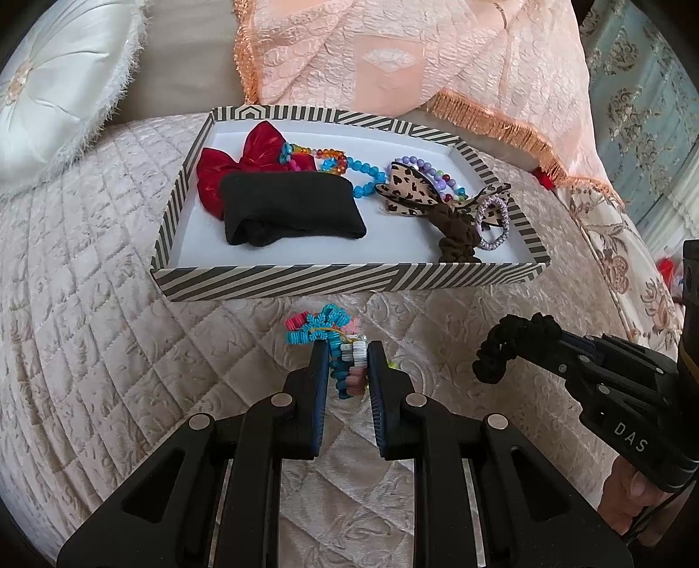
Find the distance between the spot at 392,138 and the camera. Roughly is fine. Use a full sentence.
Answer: The estimated depth of the spot at 392,138 from the camera is 31 centimeters.
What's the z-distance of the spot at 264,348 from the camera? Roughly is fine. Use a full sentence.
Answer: The spot at 264,348 sits 15 centimeters from the camera.
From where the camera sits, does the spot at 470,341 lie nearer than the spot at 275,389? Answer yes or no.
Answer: no
